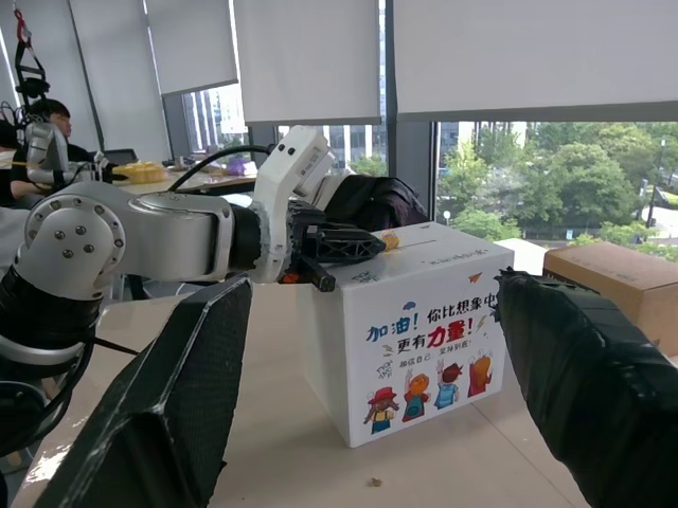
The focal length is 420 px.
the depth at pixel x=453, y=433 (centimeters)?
37.5 cm.

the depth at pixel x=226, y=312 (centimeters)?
8.2 cm.

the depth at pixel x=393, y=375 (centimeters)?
35.7 cm.

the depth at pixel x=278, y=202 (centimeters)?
29.2 cm.

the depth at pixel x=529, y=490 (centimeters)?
31.8 cm.

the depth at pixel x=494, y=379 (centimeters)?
41.7 cm.

